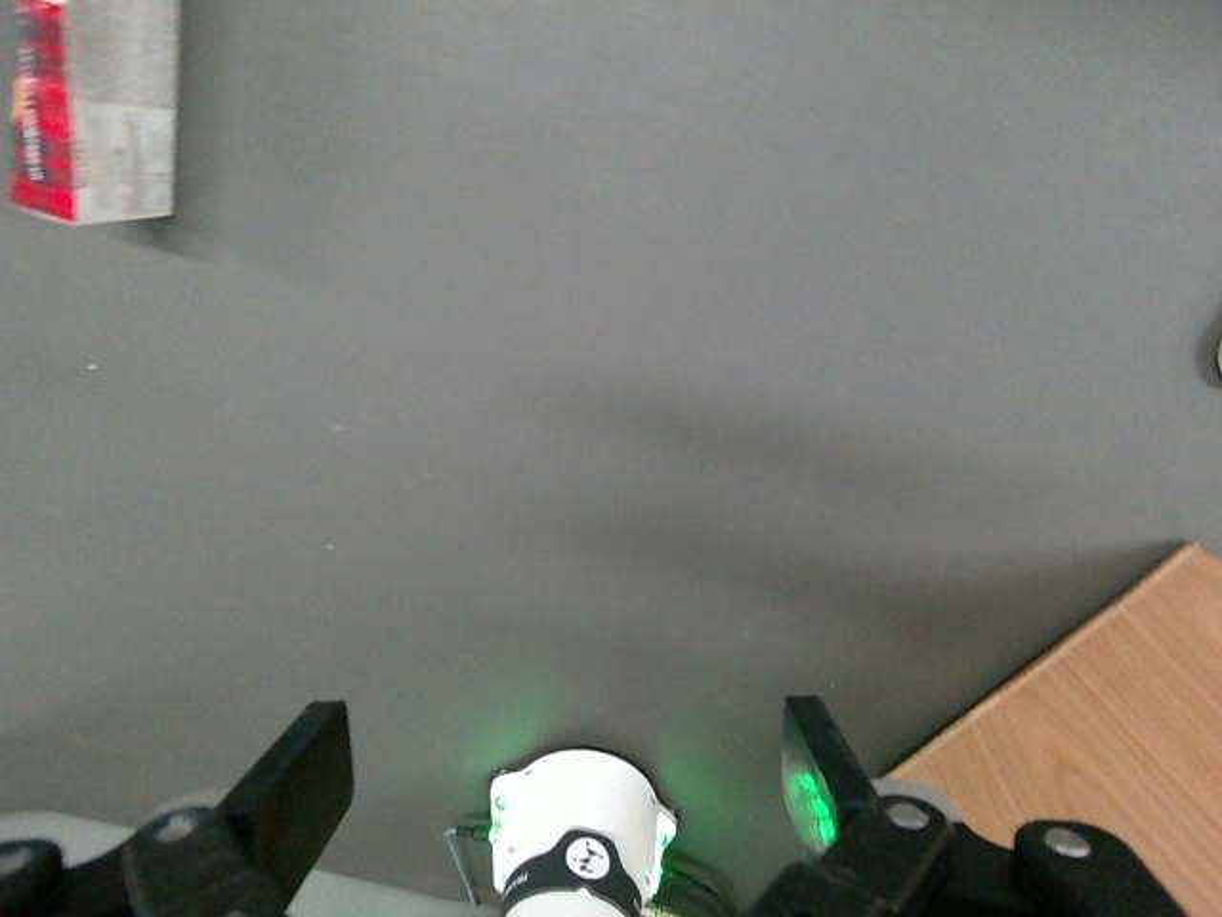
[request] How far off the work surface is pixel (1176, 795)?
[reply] 16.5 cm
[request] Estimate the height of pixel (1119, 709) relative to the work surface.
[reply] 9.0 cm
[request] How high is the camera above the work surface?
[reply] 55.7 cm
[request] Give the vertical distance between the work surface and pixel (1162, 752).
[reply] 13.6 cm
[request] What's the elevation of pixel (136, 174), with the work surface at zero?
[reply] 3.3 cm
